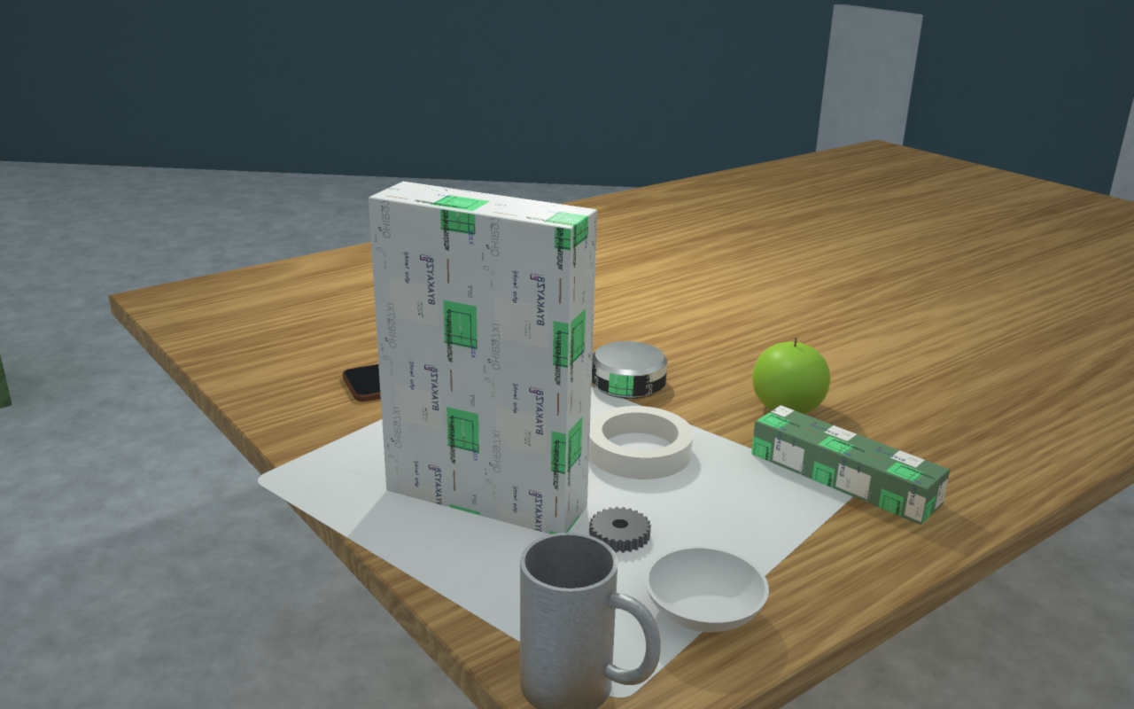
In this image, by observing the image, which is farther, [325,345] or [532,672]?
[325,345]

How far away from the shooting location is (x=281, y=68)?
406.6 centimetres

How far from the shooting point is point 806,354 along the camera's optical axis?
1.08m

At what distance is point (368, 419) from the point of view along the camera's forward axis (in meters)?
1.09

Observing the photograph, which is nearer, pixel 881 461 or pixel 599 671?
pixel 599 671

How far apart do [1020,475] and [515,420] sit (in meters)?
0.51

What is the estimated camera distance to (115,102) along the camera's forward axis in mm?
4175

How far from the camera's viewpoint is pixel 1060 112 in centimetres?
390.8

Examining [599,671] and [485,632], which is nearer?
[599,671]

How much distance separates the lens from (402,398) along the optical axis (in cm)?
91.3

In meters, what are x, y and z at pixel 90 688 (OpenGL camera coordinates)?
(-0.725, -0.508, -1.581)

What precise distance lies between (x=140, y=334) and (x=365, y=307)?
0.914 ft

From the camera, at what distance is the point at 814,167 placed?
206.5 centimetres

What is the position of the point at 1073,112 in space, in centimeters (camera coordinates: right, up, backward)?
(190.2, 90.7, -390.4)

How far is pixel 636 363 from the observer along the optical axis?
1.14 m

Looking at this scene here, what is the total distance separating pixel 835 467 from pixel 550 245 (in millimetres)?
371

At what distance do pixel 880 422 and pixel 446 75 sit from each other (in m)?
3.24
